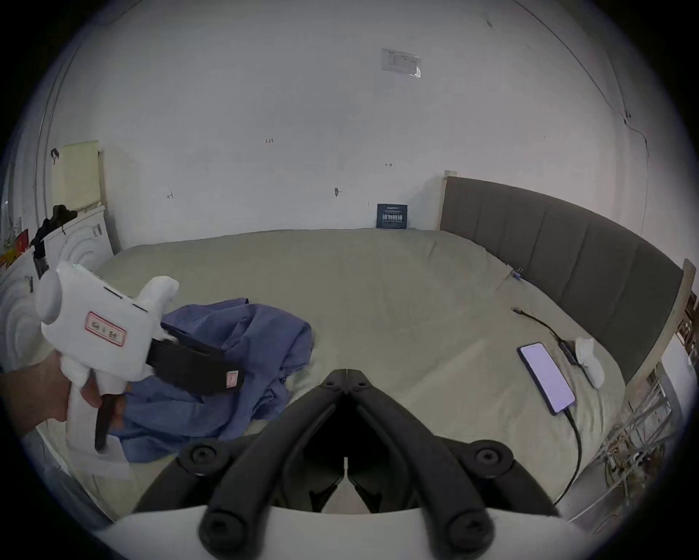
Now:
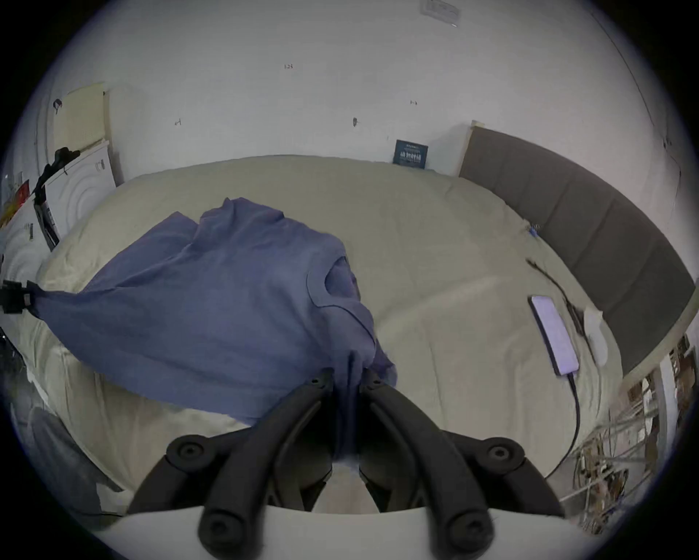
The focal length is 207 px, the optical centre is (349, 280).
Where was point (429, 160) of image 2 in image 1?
[409, 219]
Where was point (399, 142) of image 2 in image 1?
[380, 206]
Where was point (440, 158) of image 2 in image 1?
[420, 214]
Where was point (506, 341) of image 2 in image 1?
[498, 400]
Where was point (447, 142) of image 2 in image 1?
[424, 196]
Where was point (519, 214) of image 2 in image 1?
[501, 260]
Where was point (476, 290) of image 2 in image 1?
[465, 359]
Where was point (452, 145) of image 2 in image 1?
[429, 199]
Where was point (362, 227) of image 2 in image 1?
[354, 314]
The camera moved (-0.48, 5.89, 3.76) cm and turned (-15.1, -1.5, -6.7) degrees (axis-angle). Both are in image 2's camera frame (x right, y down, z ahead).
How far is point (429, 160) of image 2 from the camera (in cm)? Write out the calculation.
Match in image 1: (409, 219)
Lens distortion: too large to triangulate
Depth by eye ≈ 95.0 cm
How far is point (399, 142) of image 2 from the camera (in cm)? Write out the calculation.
Match in image 1: (380, 206)
Lens distortion: too large to triangulate
Depth by eye ≈ 88.8 cm
